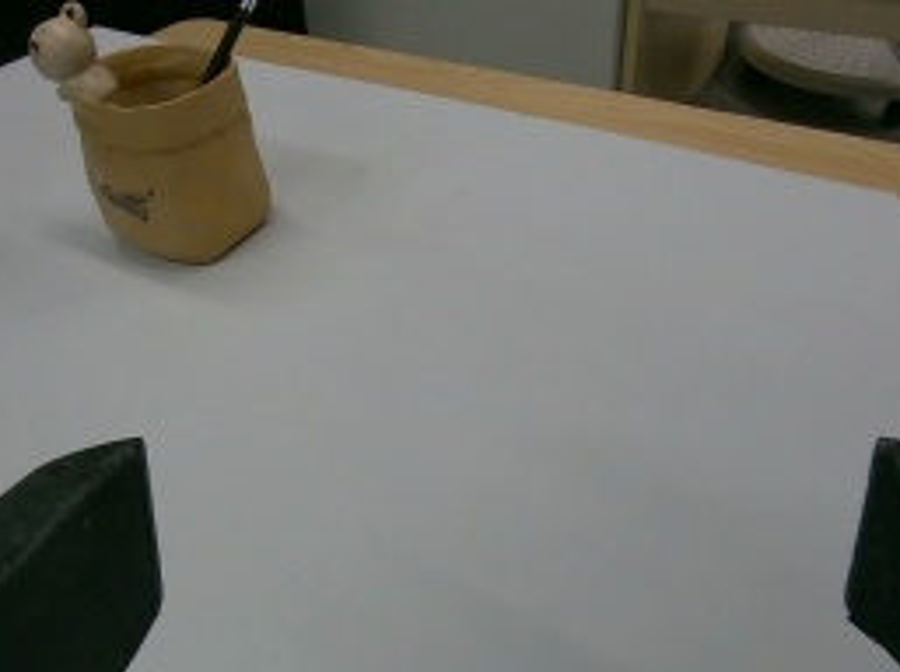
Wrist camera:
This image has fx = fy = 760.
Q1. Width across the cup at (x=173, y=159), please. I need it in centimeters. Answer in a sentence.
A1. Width-wise, the cup at (x=173, y=159) comes in at 7.5 centimeters.

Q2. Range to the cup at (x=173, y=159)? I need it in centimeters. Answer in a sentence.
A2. The camera is separated from the cup at (x=173, y=159) by 32.4 centimeters.

